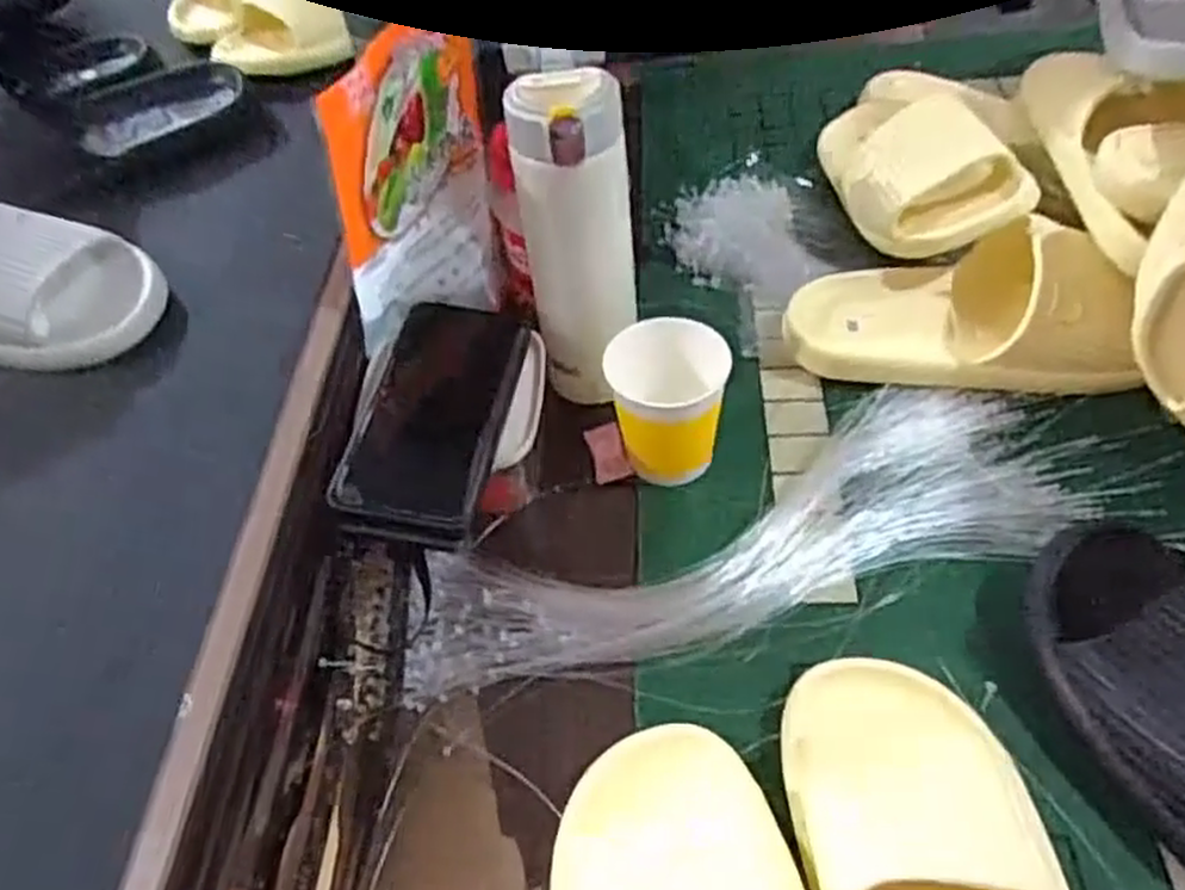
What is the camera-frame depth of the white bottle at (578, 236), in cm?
54.6
